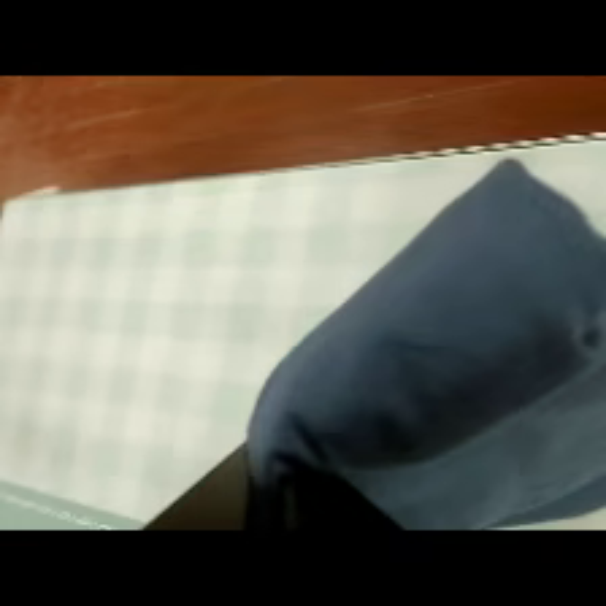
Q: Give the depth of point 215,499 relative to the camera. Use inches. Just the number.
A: 5.8
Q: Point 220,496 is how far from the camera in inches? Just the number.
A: 5.8
